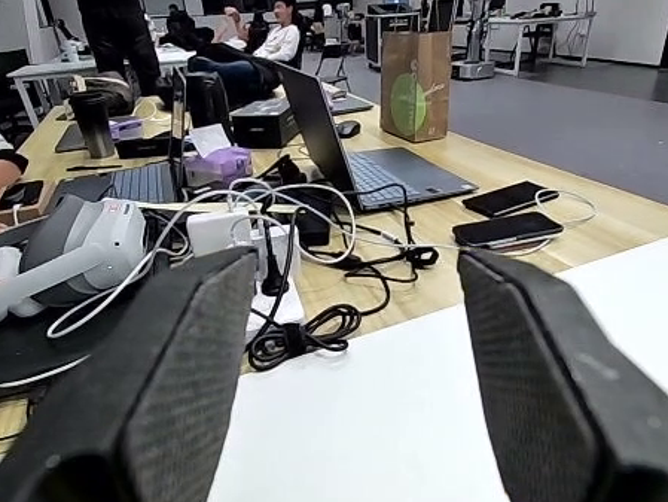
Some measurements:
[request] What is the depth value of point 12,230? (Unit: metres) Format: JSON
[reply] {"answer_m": 0.672}
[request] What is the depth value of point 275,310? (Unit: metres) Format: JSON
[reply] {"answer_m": 0.510}
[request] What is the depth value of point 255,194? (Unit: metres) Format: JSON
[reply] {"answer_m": 0.672}
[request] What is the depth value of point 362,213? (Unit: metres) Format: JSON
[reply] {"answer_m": 0.835}
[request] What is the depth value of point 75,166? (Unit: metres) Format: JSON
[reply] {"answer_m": 1.242}
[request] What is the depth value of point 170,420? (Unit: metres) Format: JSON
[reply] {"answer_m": 0.064}
